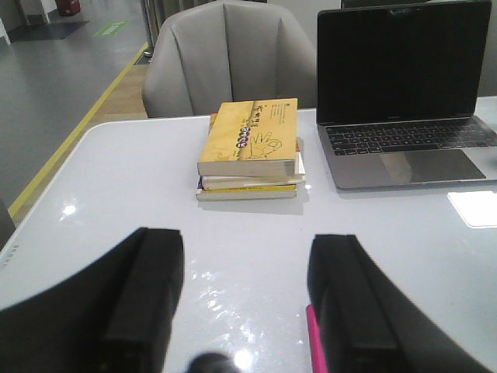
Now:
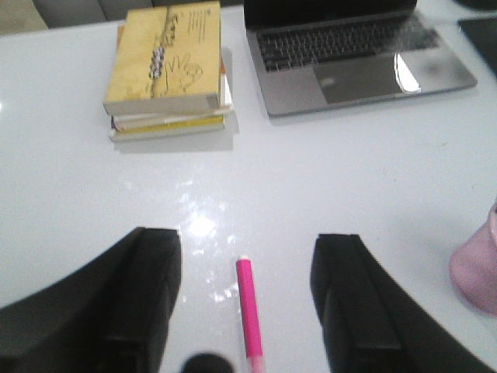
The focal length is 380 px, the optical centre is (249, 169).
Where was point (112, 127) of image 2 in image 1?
[199, 188]
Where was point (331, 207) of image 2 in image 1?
[401, 270]
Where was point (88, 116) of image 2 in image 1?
[178, 179]
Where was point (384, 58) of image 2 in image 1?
[447, 151]
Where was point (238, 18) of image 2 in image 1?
[310, 117]
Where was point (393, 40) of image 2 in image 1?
[454, 138]
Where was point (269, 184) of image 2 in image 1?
hidden
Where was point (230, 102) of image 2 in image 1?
[303, 172]
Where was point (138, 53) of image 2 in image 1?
[228, 130]
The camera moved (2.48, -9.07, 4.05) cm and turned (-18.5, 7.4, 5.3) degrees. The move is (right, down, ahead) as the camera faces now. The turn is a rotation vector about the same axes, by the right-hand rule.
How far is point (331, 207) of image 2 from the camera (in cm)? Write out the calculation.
Match in image 1: (401, 270)
Lens distortion: small
Corrected for the turn = (401, 270) rotated by (18.5, -7.4, -5.3) degrees = (346, 132)
Parallax in y = 132 - 207 = -75 px
Pixels from centre = 132 - 169 = -37 px
Depth = (focal length × move down - pixels from centre × move ahead) / parallax = (380 × (-9.07) - (-37) × 4.05) / (-75) = (-3446.6 - (-149.85)) / (-75) = -3296.75 / (-75) = 44.0 cm
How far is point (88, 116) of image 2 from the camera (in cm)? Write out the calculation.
Match in image 1: (178, 179)
Lens distortion: small
Corrected for the turn = (178, 179) rotated by (18.5, -7.4, -5.3) degrees = (116, 61)
Parallax in y = 61 - 116 = -55 px
Pixels from centre = 61 - 169 = -108 px
Depth = (focal length × move down - pixels from centre × move ahead) / parallax = (380 × (-9.07) - (-108) × 4.05) / (-55) = (-3446.6 - (-437.4)) / (-55) = -3009.2 / (-55) = 54.7 cm
